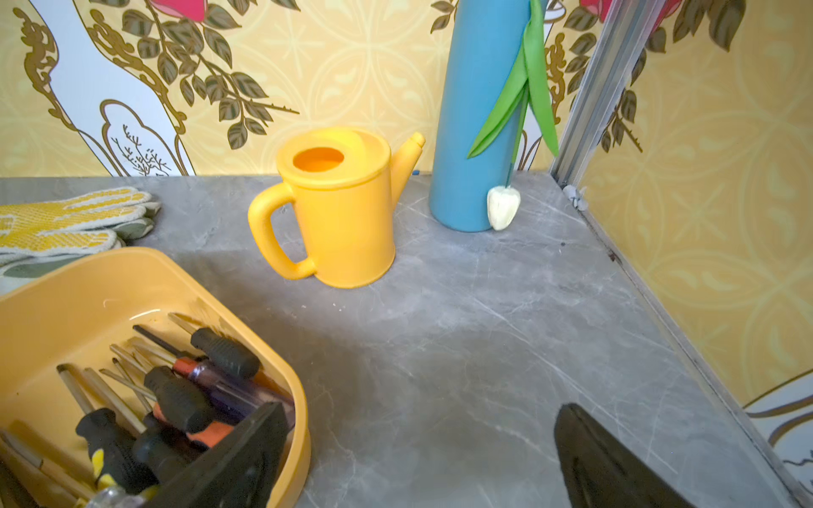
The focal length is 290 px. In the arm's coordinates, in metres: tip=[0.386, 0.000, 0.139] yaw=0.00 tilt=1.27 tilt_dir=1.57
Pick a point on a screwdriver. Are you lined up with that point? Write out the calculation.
Screwdriver: pixel (117, 468)
Going straight down, the gripper lands at: (409, 494)
Offset right in the image: about -0.171 m
Offset up in the image: about 0.004 m
Image right, in the arm's axes = (cos(yaw), sin(yaw)) = (cos(0.00), sin(0.00)) = (1.000, 0.000)
Image up, in the arm's axes = (-sin(yaw), cos(yaw)) = (0.000, 1.000)
Move = offset right * image right + offset up * image up = -0.171 * (1.000, 0.000) + 0.004 * (0.000, 1.000) = (-0.171, 0.004) m
Target = tip + move = (0.386, 0.000) + (-0.171, 0.004) = (0.215, 0.004) m
Length of the move = sqrt((-0.171)^2 + 0.004^2) = 0.171 m
Lined up (within 0.02 m)? 0.171 >= 0.02, so no
